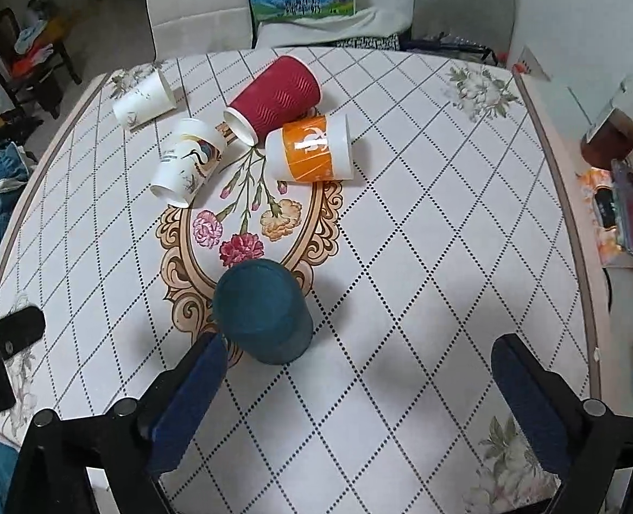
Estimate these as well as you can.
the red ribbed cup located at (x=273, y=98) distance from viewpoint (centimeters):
33.6
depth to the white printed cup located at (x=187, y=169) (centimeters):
30.6
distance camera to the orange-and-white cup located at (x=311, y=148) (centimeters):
30.2
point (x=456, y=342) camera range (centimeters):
28.0
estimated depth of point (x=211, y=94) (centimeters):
43.5
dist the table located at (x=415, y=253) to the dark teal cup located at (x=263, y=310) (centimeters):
17.8
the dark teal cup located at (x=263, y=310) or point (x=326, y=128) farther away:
point (x=326, y=128)
